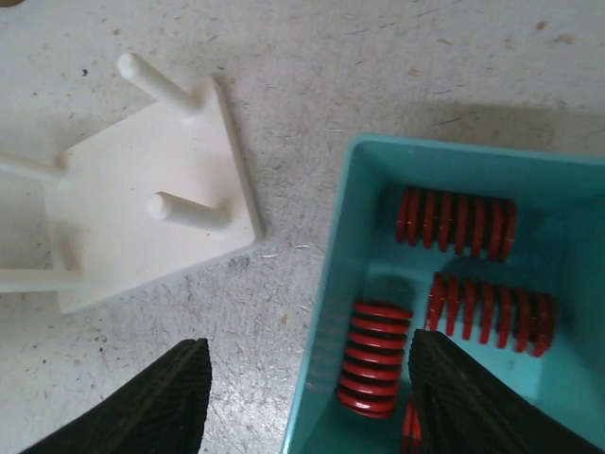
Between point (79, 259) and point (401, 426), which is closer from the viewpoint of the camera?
point (401, 426)

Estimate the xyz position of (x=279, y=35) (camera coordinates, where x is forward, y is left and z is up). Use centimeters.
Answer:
(24.6, 1.4, 12.8)

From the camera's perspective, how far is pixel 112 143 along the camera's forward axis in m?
0.27

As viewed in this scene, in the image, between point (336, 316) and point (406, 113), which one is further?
point (406, 113)

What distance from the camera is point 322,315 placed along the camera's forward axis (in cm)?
14.6

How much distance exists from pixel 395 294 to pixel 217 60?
19.9cm

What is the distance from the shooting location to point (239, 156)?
238 millimetres

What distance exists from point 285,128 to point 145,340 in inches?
6.71

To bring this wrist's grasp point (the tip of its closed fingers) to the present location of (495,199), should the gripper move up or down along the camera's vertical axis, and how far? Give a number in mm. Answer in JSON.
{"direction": "up", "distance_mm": 45}

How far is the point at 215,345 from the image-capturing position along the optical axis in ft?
0.76

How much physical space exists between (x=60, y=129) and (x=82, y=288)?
140 millimetres

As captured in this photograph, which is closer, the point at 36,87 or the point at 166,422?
the point at 166,422

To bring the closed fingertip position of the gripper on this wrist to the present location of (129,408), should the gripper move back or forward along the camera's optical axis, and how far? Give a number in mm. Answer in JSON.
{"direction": "back", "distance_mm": 35}

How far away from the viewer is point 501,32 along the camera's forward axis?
0.20 meters

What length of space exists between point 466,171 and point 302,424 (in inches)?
4.77

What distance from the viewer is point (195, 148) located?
241 millimetres

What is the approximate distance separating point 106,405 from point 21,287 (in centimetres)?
20.8

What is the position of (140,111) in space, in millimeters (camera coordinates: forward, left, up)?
(263, 115, 82)

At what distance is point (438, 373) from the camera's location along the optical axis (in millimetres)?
77

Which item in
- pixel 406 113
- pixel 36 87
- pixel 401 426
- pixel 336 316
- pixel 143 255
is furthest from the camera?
pixel 36 87

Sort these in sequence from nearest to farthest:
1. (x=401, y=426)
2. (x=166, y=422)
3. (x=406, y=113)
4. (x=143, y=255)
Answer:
(x=166, y=422)
(x=401, y=426)
(x=406, y=113)
(x=143, y=255)

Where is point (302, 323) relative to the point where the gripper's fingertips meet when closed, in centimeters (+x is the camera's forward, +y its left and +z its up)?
(11.9, 0.0, -2.4)

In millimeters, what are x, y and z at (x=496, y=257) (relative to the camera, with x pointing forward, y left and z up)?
(167, -90, -15)

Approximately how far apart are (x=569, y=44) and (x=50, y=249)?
1.197ft

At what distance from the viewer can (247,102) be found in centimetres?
24.7

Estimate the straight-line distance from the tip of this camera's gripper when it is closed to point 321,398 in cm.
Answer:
8.4

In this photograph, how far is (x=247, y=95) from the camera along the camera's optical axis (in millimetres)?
247
